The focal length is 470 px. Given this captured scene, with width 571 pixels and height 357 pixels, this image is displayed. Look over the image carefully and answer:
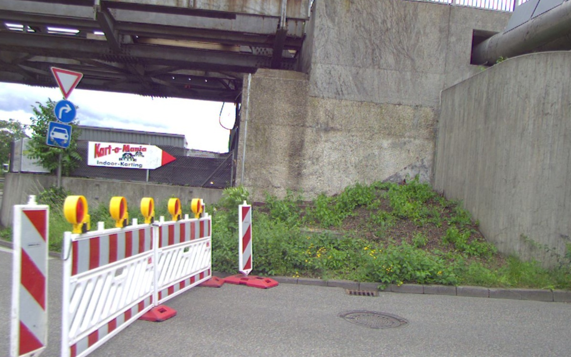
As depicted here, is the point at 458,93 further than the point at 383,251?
Yes

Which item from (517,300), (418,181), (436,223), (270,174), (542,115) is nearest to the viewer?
(517,300)

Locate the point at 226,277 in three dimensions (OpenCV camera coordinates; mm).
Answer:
(-972, 1543, 7557)

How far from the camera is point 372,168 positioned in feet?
43.1

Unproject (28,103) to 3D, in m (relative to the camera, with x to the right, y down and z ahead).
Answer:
(-6.92, -1.95, 12.26)

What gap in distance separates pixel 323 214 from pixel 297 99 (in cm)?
367

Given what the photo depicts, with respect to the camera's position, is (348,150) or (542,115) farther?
(348,150)

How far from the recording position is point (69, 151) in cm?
1228

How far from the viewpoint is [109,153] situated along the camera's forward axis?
1248 centimetres

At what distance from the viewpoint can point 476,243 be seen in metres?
9.66

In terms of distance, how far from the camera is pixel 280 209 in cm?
1033

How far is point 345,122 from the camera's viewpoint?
1309 centimetres

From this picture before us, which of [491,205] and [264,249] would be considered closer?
[264,249]

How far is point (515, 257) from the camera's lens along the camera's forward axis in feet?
26.5

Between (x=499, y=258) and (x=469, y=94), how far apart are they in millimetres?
4016

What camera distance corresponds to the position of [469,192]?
11069mm

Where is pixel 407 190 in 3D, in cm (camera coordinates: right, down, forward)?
(290, 29, 1159)

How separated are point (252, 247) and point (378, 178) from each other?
5892mm

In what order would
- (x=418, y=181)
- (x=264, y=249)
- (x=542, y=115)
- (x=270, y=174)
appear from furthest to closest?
(x=270, y=174)
(x=418, y=181)
(x=542, y=115)
(x=264, y=249)

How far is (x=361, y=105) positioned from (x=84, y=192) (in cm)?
784

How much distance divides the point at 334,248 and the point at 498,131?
4368 mm

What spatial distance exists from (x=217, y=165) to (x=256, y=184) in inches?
46.1

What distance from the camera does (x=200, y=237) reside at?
7.21m
